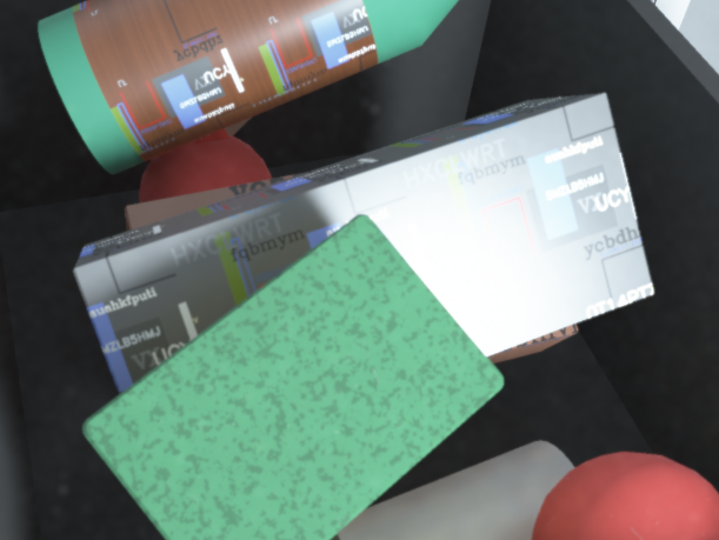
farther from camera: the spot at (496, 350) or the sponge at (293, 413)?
the spot at (496, 350)
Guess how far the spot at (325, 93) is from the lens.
21.2 inches
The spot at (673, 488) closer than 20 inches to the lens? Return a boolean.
true
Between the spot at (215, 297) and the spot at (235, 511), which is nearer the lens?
the spot at (235, 511)
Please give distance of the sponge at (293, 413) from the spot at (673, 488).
4.9 inches
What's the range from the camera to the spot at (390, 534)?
13.9 inches
